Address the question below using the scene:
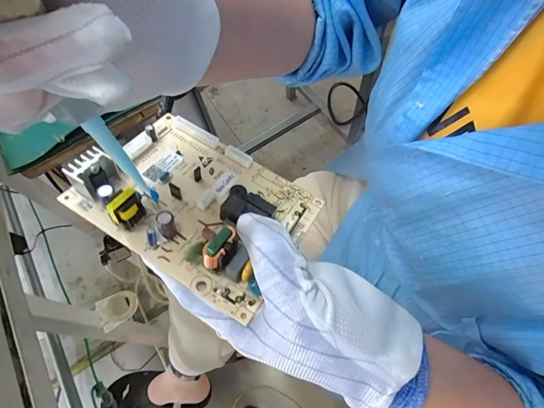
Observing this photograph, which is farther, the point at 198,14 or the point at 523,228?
the point at 523,228

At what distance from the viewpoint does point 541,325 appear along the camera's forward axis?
17.5 cm

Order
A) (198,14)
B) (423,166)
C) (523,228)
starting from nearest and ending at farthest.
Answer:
(198,14) < (523,228) < (423,166)

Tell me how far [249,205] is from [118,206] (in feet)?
0.241

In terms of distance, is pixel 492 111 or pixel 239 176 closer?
pixel 492 111

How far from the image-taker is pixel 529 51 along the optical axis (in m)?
0.166

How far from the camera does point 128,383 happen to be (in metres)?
0.747

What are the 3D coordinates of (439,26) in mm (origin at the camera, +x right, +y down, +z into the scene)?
(99, -104, 191)

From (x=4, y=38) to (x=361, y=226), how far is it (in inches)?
13.57

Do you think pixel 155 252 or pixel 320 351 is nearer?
pixel 320 351

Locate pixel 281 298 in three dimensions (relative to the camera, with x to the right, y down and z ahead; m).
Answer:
(0.004, 0.046, 0.157)

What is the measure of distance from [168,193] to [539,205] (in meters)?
0.211

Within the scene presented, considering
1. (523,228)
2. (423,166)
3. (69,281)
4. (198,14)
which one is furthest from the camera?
(69,281)

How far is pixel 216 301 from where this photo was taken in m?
0.181

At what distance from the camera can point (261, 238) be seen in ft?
0.578

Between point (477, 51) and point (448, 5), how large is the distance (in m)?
0.038

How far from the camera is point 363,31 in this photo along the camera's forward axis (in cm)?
25.7

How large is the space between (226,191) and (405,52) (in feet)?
0.502

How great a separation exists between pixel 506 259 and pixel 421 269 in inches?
2.21

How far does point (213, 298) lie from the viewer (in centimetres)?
18.1

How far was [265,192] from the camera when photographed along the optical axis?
0.226 metres

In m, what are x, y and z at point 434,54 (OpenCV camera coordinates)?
(0.099, -0.090, 0.198)

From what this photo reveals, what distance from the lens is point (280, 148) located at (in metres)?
1.220
